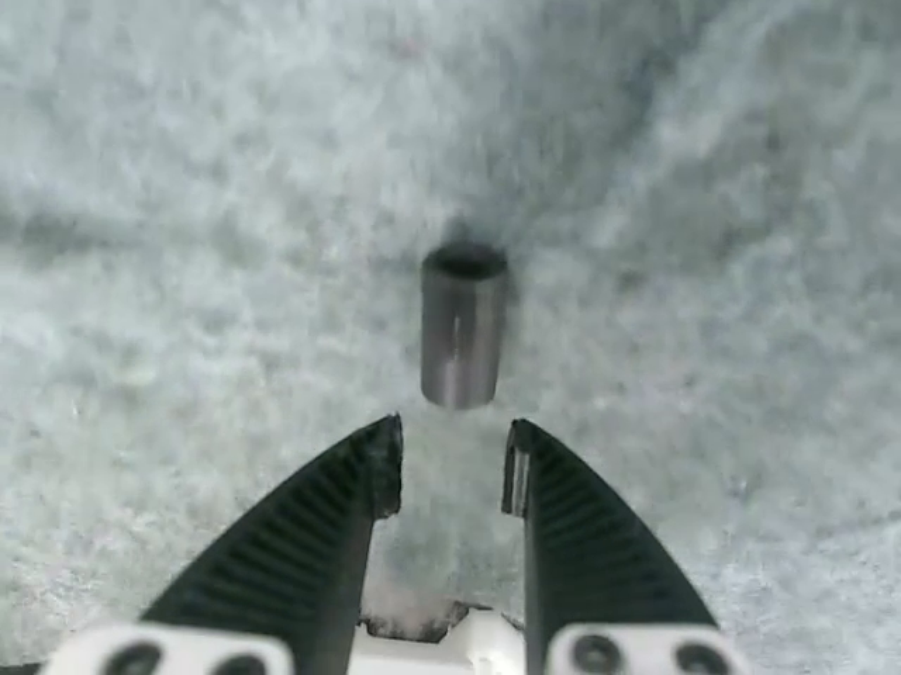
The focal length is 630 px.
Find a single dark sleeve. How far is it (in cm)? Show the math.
Location: (465, 325)
Edges: (465, 241), (465, 408)
Size in pixels = 408 - 241 = 167 px
Physical size ≈ 3.9 cm
Distance = focal length · physical size / size in pixels = 630 · 3.9 / 167 = 14.7 cm
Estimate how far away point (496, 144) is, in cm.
12.5
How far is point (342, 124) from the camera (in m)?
0.125
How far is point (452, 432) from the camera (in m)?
0.169
